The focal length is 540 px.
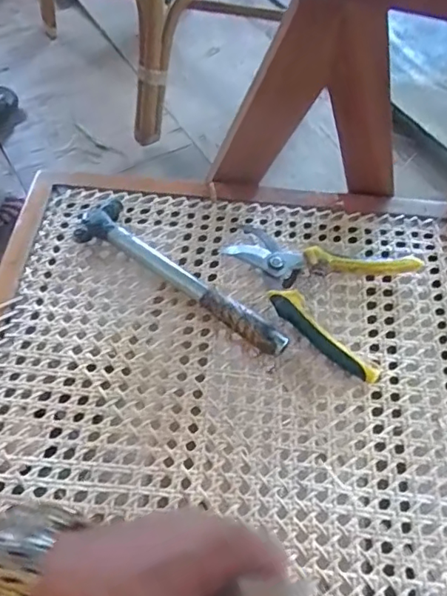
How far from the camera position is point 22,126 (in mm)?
1282

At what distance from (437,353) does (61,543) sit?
13.86 inches

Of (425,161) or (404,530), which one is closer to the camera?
(404,530)

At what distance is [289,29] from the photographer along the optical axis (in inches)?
17.13

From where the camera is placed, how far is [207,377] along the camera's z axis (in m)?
0.458

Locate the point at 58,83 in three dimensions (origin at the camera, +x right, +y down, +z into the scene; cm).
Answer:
(-41.1, -53.4, 136.5)

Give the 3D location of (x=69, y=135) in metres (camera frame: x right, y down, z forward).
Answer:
(-0.355, -0.375, 1.267)

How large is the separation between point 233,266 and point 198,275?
35mm

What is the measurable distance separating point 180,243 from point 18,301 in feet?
0.521

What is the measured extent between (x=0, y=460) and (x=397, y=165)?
3.541ft

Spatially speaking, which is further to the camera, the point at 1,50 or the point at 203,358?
the point at 1,50

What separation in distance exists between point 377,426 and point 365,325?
95 millimetres

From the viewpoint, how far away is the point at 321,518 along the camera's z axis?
15.70 inches

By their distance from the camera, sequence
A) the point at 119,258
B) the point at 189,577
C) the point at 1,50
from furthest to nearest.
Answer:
the point at 1,50 > the point at 119,258 > the point at 189,577

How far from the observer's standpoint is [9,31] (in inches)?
58.49

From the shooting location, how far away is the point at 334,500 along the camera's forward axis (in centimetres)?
40.6

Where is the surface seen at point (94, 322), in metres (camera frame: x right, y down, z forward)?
(-0.115, 0.022, 0.485)

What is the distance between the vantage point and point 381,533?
0.395 m

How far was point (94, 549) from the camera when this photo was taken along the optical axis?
10.21 inches

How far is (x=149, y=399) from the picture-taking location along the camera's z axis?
0.447 metres

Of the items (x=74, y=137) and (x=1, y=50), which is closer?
(x=74, y=137)

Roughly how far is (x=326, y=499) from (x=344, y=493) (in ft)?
0.049

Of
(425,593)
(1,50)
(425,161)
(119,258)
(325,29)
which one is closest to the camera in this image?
(425,593)
